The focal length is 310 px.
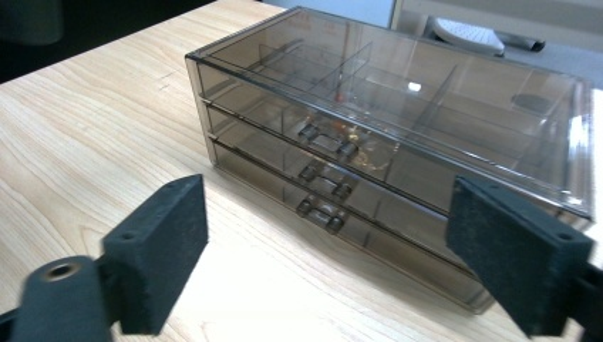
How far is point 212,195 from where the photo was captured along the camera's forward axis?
258 mm

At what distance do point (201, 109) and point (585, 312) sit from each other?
0.765ft

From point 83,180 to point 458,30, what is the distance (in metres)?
1.932

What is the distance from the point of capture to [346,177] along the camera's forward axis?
0.624 feet

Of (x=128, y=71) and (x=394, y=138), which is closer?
(x=394, y=138)

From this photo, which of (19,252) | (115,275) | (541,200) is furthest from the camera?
(19,252)

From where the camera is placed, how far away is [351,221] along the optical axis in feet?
0.690

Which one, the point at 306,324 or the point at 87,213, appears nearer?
the point at 306,324

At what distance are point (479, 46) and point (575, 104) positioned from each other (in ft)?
5.703

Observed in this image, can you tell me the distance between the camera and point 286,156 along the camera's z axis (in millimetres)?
212

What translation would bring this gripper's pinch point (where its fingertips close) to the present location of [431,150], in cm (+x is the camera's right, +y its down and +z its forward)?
(5.3, -1.6, 3.4)

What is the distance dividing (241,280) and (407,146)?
0.454 ft

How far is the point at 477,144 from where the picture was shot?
0.857 ft

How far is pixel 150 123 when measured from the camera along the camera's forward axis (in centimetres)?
32.4

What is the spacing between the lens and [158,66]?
1.338ft

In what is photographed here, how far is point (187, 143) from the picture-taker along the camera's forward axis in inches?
11.94

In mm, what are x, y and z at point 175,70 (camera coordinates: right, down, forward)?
(-163, -130, 400)

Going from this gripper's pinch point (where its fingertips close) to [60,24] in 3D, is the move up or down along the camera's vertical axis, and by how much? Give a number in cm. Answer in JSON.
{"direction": "up", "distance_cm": 7.1}

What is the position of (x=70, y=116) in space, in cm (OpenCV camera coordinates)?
(-25.0, -5.9, 33.2)

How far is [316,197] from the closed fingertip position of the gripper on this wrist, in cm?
10.6

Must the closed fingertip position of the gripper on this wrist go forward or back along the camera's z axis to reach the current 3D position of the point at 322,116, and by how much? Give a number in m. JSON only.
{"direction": "forward", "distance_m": 0.060}

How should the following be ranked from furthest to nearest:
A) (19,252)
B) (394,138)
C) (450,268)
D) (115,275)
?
(19,252), (450,268), (394,138), (115,275)

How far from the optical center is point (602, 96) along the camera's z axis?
375 mm

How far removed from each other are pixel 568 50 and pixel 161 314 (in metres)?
2.410

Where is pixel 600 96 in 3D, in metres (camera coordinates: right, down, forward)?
(0.365, -0.091, 0.375)

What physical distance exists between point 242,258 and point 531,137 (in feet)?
0.767

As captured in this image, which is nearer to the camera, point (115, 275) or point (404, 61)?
point (115, 275)
